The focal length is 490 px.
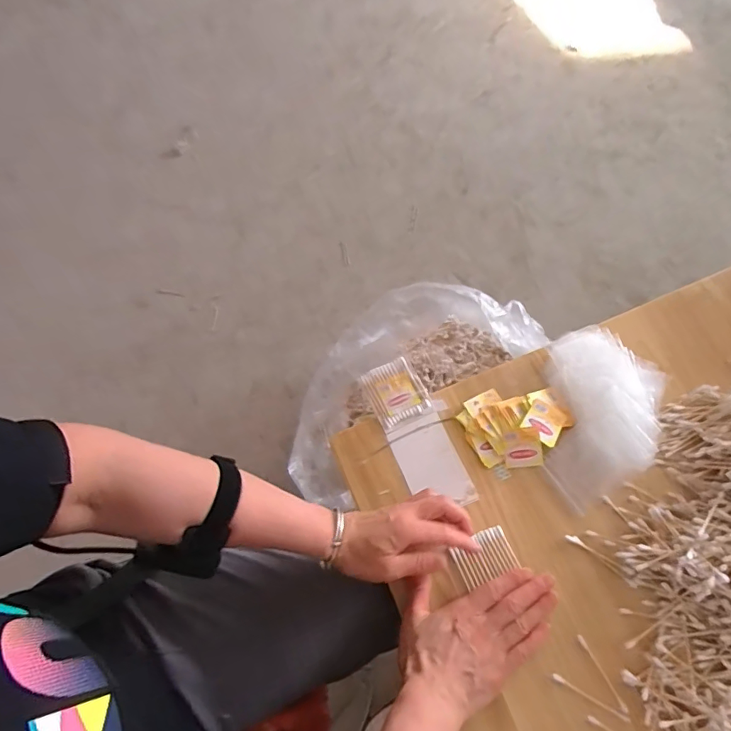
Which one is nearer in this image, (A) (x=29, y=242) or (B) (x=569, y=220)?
(B) (x=569, y=220)

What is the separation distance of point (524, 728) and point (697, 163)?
1.453 metres

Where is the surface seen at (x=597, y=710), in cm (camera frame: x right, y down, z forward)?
(19.8, 29.5, 38.9)

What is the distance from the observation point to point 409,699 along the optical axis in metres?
0.368

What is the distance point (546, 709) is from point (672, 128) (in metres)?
1.554

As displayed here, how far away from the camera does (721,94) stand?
1.421 m

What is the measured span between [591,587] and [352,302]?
846 mm

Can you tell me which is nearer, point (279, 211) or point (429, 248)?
point (429, 248)

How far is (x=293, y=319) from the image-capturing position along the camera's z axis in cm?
117.3

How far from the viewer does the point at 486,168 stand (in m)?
1.380

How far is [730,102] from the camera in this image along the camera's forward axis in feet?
4.594

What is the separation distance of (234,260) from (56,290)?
491 mm

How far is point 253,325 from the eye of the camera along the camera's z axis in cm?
118.7

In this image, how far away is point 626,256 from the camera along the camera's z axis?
46.39 inches

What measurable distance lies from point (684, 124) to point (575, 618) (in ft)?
4.951

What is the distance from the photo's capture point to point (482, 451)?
0.503 metres

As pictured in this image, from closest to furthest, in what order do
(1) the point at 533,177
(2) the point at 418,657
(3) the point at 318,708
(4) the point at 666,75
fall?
(2) the point at 418,657 → (3) the point at 318,708 → (1) the point at 533,177 → (4) the point at 666,75

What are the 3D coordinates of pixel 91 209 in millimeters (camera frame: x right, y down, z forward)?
(-779, -440, 1487)

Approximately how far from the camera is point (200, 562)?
42.2 cm

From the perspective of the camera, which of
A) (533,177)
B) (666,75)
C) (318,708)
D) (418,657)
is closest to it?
(418,657)

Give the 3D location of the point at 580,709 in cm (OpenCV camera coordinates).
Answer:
(18.4, 29.5, 39.1)

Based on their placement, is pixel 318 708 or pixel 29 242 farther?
pixel 29 242

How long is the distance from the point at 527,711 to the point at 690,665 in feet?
0.480
